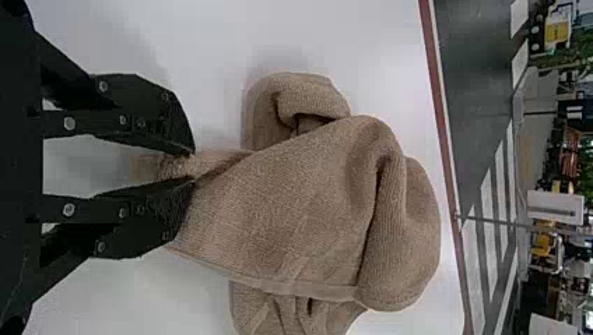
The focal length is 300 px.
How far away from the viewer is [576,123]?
10307 mm

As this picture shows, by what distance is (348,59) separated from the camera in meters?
0.37

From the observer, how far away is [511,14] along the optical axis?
5239 millimetres

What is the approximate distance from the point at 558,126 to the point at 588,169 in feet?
8.90

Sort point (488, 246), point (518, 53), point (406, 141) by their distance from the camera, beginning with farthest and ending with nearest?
1. point (518, 53)
2. point (488, 246)
3. point (406, 141)

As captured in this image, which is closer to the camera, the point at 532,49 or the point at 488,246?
the point at 488,246

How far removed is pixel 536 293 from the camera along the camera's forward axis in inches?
286.21

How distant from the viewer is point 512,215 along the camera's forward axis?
19.548ft

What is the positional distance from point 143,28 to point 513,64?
701.8cm

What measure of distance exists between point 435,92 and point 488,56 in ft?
7.25

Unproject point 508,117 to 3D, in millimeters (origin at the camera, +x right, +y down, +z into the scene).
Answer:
(3810, -871, 5402)

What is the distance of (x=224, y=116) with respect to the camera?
0.881ft

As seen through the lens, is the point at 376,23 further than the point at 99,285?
Yes

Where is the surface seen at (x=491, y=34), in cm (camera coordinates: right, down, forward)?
(278.4, -189.1, 428.2)

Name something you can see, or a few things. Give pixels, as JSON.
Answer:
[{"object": "hem", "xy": [301, 288]}]

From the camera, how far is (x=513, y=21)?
540.4 cm

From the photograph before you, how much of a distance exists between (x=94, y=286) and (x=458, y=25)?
12.539 feet

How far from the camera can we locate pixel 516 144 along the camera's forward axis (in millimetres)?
5767
